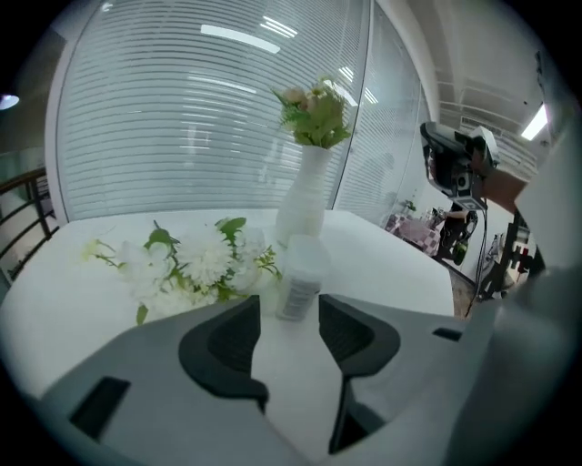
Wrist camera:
[request] Can you tell how far the vase near (305, 196) is from the camera (inches)? A rough figure will do.
[reply] 10 inches
[request] How far away from the viewer does the spot at pixel (396, 200) sit (inches)? A rough figure will do.
[reply] 57 inches
[request] Distance of the spot at pixel (396, 200) relative to the vase near (305, 196) (inches)? A rough figure will do.
[reply] 71 inches
[request] Report the depth value at the spot at pixel (395, 170). Measure in inches. A rough figure will do.
[reply] 42 inches
[request] Is the spot at pixel (301, 338) or is the spot at pixel (344, 163) the farther one from the camera?
[reply] the spot at pixel (344, 163)
[request] Tell me the distance from the camera to the spot at pixel (281, 249). Measure in inches. A rough figure will do.
[reply] 12 inches
